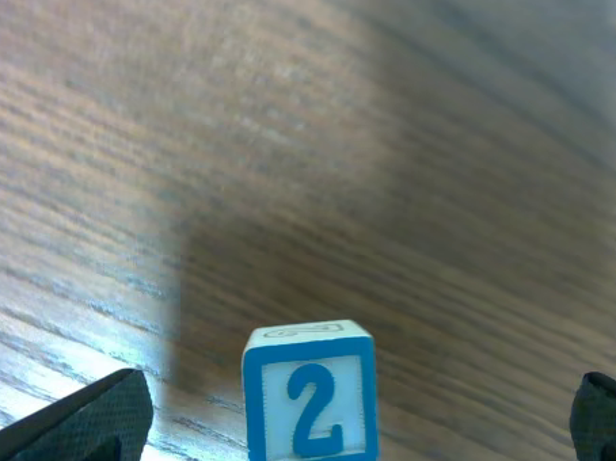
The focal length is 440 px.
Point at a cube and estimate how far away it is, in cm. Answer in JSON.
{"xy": [307, 359], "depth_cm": 9.8}
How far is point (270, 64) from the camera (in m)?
0.135
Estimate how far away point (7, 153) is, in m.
0.121
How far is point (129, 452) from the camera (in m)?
0.089
